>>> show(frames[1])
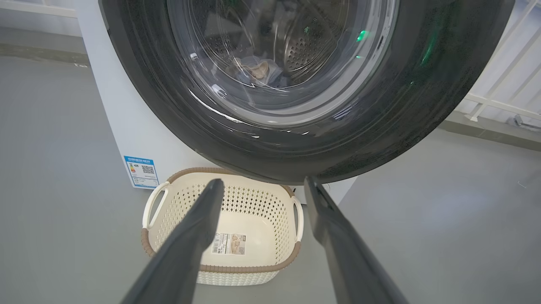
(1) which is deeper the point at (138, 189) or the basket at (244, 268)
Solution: The point at (138, 189).
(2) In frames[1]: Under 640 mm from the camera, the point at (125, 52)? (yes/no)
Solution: Yes.
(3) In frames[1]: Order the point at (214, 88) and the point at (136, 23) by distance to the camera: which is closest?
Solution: The point at (136, 23).
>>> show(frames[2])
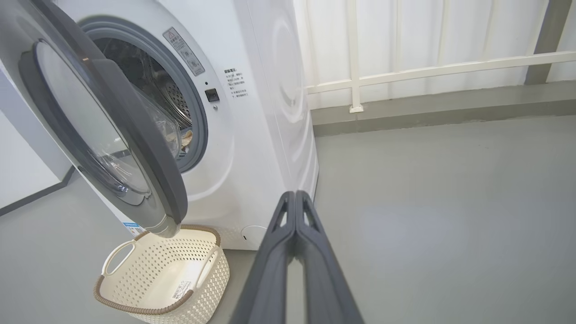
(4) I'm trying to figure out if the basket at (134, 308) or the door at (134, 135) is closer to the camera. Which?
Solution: The door.
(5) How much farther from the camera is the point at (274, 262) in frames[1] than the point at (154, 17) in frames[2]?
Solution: 120 mm.
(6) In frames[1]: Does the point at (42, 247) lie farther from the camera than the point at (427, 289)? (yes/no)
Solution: No.
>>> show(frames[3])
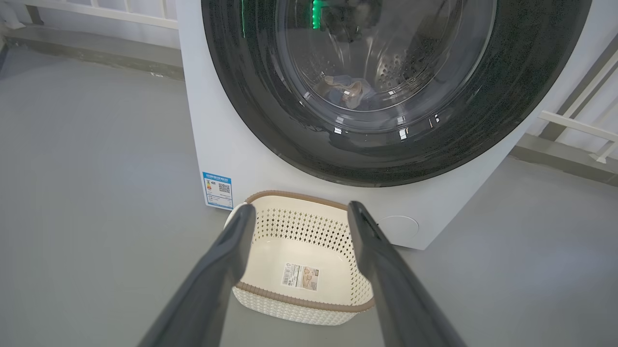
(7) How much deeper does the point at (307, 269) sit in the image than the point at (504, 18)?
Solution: 246 mm.
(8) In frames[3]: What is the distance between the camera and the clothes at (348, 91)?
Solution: 385 mm.
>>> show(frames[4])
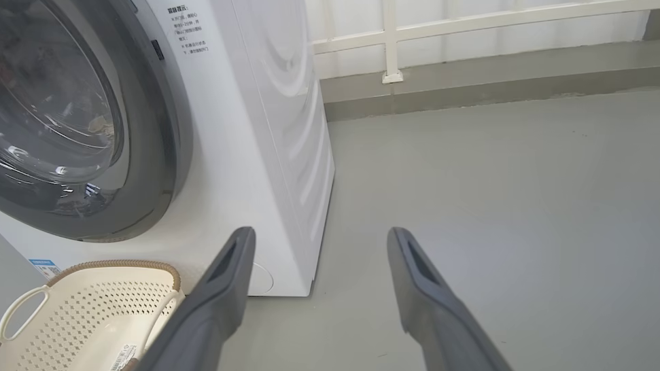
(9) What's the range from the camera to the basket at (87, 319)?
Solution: 582 mm.
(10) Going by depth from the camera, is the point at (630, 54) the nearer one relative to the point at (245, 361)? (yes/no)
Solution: No.
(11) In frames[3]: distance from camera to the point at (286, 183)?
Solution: 505 mm.
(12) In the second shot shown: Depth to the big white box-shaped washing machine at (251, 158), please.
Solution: 425 mm.
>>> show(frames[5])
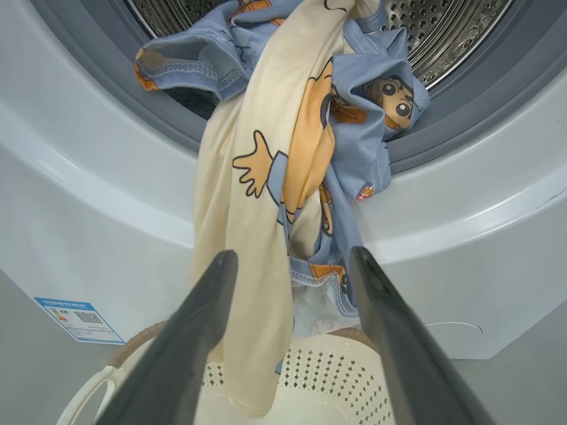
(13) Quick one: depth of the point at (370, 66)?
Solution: 159 mm.
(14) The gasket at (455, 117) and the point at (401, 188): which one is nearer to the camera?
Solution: The gasket at (455, 117).
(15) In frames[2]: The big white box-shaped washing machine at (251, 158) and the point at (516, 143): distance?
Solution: 944 mm.
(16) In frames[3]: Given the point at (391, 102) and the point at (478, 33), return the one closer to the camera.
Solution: The point at (478, 33).
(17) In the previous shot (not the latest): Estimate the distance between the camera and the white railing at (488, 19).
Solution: 995 mm.
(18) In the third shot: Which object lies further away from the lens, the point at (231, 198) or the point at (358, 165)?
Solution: The point at (231, 198).
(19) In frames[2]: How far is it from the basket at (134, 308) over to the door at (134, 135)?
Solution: 363 mm.
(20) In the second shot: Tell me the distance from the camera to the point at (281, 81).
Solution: 459 mm.
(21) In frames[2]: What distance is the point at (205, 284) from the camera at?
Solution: 450 mm.
